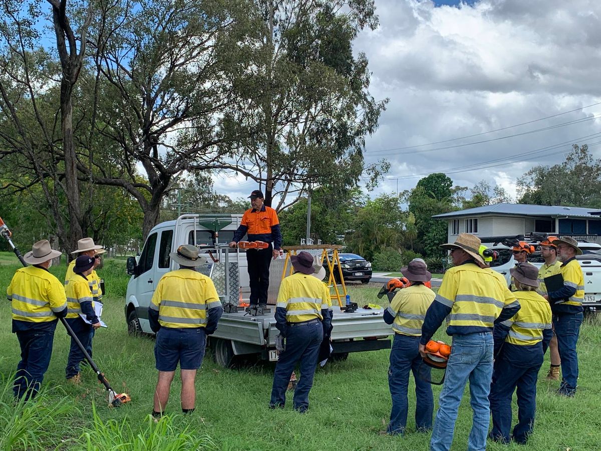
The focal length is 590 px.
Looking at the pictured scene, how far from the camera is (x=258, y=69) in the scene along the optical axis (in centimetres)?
2044

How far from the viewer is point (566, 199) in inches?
2281

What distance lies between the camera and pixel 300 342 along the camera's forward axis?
6.20 meters

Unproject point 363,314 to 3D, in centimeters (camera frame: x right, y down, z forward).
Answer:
(84, 118, 783)

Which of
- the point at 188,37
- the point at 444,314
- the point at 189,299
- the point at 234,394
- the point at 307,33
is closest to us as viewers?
the point at 444,314

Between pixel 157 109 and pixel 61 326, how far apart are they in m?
9.86

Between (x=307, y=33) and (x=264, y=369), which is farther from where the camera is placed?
(x=307, y=33)

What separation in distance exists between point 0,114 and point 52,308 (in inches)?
728

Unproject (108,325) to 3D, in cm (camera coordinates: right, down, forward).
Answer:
(-402, 211, 1240)

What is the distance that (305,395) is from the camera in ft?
20.4

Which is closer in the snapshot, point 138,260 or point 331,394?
point 331,394

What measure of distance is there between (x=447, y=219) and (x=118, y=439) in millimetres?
40832

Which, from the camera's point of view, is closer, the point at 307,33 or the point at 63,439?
the point at 63,439

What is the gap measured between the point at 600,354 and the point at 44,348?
25.9 ft

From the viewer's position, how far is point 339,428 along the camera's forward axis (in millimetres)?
5707

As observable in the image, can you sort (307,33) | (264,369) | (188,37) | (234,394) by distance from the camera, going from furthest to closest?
(307,33) → (188,37) → (264,369) → (234,394)

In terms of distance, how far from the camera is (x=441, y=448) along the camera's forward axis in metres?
4.71

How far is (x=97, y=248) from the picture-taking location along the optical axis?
26.3 ft

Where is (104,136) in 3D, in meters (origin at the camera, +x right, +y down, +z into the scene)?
(-7.14, -3.24, 21.56)

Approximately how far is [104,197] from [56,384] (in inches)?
936

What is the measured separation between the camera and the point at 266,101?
20656 millimetres

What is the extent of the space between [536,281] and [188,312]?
3.36 meters

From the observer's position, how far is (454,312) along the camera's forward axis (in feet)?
15.5
